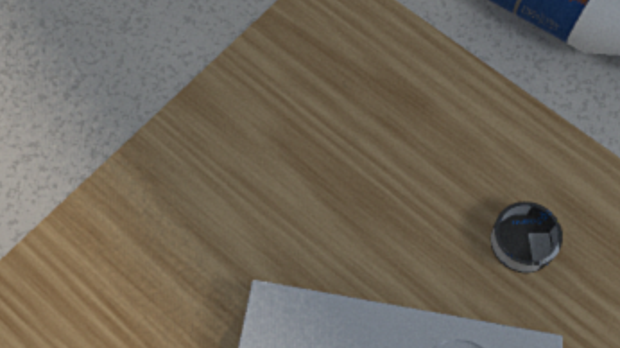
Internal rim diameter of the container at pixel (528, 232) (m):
0.032
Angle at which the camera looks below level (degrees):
66
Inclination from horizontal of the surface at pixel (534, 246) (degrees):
0
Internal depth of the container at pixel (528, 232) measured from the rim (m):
0.012
